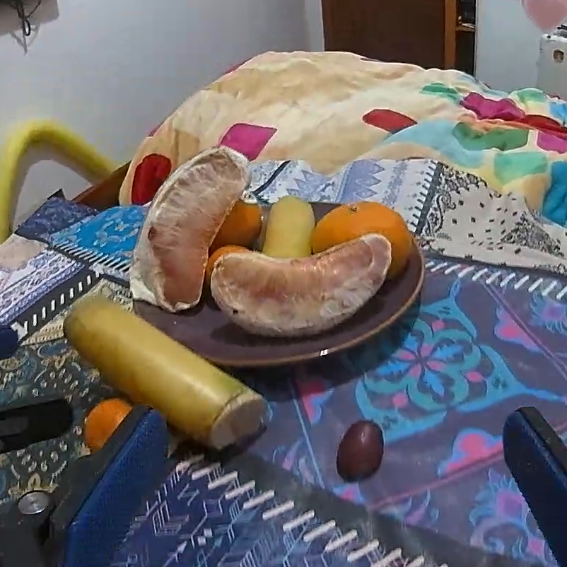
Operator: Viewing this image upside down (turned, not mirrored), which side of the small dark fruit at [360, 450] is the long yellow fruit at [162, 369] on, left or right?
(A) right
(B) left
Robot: A
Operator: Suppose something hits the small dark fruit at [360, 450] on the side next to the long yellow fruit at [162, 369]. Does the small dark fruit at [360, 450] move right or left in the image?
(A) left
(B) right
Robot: B
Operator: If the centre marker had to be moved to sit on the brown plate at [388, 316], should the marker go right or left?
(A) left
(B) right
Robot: B
